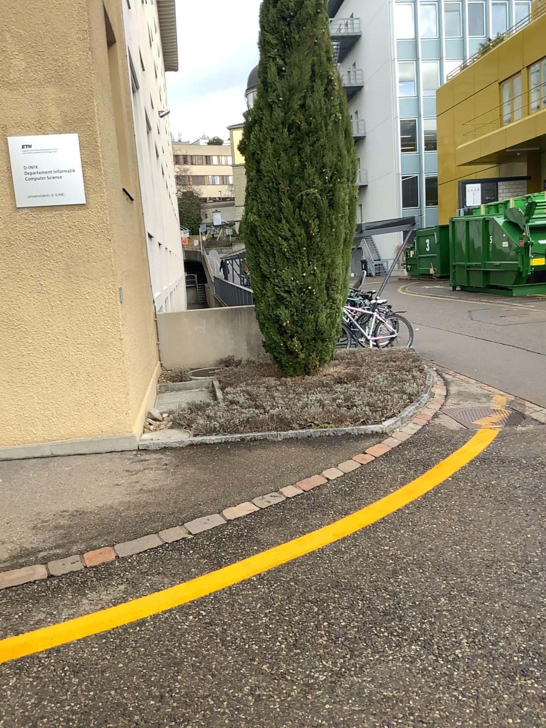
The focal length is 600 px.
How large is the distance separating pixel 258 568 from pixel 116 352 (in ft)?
7.88

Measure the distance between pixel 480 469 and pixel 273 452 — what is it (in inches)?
60.5

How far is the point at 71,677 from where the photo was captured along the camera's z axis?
2.28m

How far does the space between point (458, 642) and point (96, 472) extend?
2826 mm

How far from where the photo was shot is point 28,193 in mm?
4480

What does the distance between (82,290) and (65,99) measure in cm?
141

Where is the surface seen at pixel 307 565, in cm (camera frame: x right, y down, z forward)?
(18, 106, 304)

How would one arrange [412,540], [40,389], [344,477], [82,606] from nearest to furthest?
[82,606] → [412,540] → [344,477] → [40,389]

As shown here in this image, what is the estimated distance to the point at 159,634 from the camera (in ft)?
8.27

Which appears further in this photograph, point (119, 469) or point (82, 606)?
point (119, 469)

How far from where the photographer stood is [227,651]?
240 centimetres

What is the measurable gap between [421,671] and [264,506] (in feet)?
5.44

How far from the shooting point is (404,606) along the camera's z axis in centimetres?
266

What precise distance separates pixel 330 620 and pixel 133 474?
84.2 inches

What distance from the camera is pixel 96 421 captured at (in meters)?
4.82

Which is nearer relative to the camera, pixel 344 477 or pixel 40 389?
pixel 344 477

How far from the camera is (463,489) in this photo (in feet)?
12.7

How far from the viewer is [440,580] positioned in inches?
113

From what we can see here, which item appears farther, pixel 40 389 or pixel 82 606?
pixel 40 389

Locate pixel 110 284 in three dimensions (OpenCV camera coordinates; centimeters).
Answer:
(-126, -56, 472)

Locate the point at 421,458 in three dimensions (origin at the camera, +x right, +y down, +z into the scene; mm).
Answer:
(1101, 752, 4461)

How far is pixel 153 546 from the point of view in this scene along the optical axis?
10.8 feet

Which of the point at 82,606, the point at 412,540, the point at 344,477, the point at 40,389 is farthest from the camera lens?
the point at 40,389
